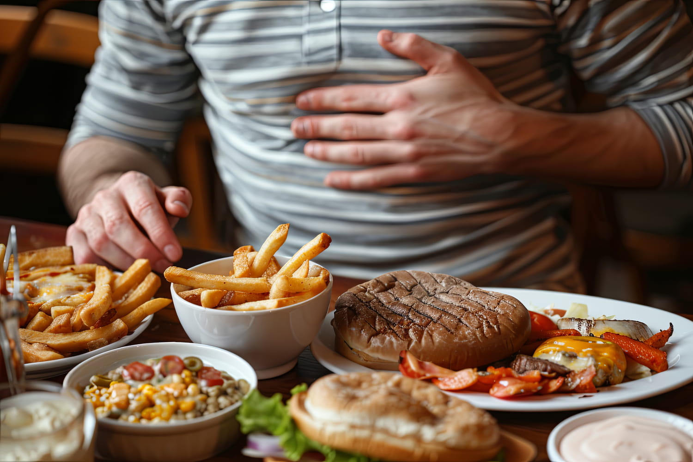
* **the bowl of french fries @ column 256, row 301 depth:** 67 cm
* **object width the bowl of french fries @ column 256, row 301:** 11 cm
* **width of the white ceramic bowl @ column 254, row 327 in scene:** 10 cm
